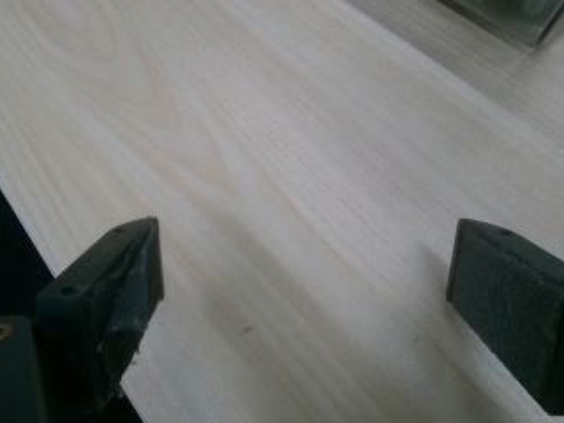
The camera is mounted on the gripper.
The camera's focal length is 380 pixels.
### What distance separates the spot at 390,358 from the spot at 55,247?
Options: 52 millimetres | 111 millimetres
111 millimetres

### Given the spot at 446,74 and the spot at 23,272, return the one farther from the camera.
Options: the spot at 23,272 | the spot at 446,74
the spot at 23,272

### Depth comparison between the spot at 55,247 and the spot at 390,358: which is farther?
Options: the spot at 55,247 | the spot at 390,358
the spot at 55,247

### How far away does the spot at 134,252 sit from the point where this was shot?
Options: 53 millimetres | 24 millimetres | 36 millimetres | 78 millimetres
78 millimetres

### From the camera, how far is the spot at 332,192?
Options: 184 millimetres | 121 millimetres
121 millimetres

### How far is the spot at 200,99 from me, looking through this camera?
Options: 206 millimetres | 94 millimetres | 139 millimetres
139 millimetres

